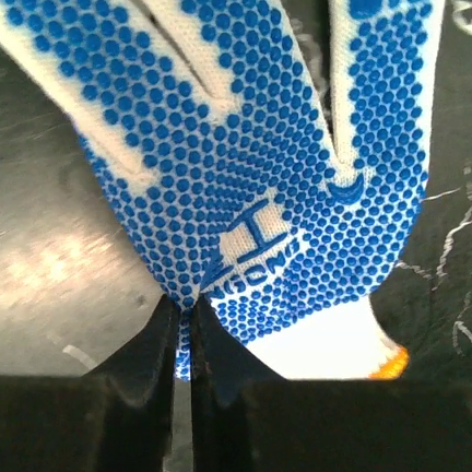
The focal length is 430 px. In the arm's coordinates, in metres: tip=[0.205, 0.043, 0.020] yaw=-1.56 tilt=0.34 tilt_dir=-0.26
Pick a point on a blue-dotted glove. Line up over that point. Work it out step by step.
Blue-dotted glove: at (179, 78)
Where the gripper would land: (184, 283)
Gap right in the image ≈ -0.002 m
Gap up in the image ≈ 0.074 m
Image right, in the arm's axes = (cos(yaw), sin(yaw)) = (cos(-1.56), sin(-1.56)) = (0.011, -1.000)
Image up, in the arm's axes = (-sin(yaw), cos(yaw)) = (1.000, 0.011)
Move = gap right × image right + gap up × image up = -0.002 × (0.011, -1.000) + 0.074 × (1.000, 0.011) = (0.074, 0.003) m
New position = tip + move = (0.205, 0.043) + (0.074, 0.003) = (0.279, 0.046) m
Length of the move = √(0.074² + 0.003²) = 0.074 m
Lined up before the move (within 0.02 m)? 0.074 ≥ 0.02, so no
